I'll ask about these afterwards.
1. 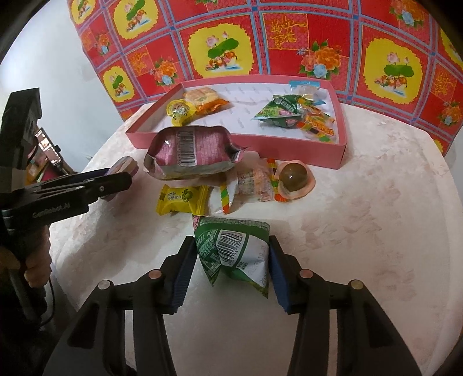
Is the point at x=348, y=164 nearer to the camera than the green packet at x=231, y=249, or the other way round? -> The green packet at x=231, y=249
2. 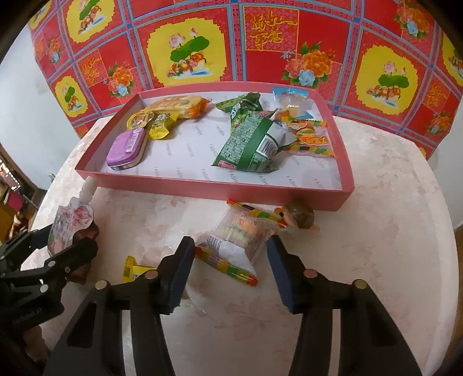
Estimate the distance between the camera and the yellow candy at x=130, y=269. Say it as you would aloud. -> Eleven centimetres
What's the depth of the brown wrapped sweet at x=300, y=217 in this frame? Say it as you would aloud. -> Twelve centimetres
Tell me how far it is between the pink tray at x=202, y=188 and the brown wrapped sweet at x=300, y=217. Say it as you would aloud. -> Seven centimetres
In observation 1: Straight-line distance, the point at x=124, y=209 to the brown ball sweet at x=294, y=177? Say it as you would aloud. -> Eighteen centimetres
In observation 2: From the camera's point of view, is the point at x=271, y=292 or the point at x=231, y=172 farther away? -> The point at x=231, y=172
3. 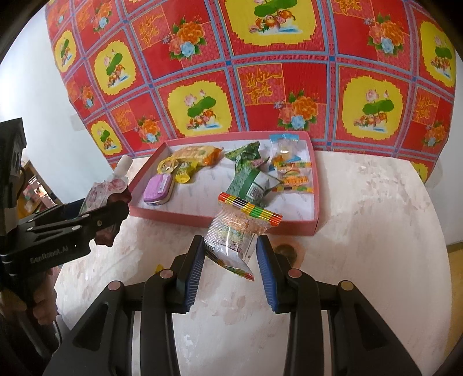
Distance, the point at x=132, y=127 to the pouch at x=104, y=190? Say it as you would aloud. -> Twenty-five centimetres
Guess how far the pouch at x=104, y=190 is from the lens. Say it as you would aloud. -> Fifteen centimetres
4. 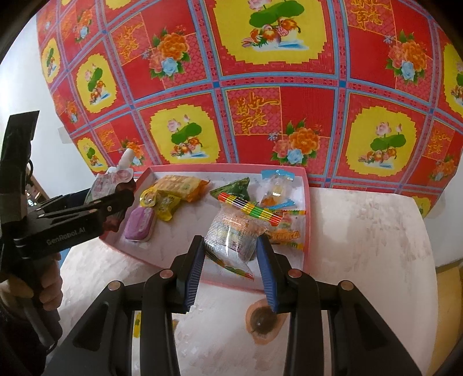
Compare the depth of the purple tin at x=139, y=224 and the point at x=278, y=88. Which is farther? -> The purple tin at x=139, y=224
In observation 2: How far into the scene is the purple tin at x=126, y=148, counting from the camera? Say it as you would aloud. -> Seventeen centimetres
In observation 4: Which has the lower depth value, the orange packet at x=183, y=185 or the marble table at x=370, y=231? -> The marble table
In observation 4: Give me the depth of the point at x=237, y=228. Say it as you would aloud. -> Eleven centimetres
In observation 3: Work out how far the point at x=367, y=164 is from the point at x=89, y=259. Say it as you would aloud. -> Forty-nine centimetres
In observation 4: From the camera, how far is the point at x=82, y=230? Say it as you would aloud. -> Ten centimetres
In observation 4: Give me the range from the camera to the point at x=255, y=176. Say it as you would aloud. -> Twenty-seven centimetres
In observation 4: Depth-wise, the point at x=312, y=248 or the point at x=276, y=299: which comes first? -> The point at x=276, y=299
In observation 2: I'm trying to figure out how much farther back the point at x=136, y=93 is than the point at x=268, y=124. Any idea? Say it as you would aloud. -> Eleven centimetres
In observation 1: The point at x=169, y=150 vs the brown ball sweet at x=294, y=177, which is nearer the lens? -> The point at x=169, y=150
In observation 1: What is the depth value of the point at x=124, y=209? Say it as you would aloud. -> Eighteen centimetres
